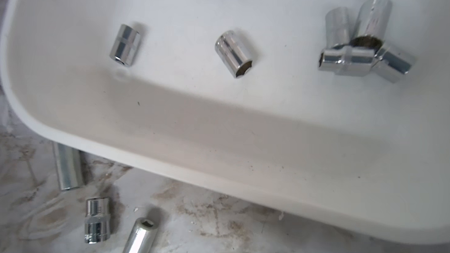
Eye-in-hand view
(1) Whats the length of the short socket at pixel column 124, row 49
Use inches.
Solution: 1.1in
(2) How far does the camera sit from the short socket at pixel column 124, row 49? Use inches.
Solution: 6.3in
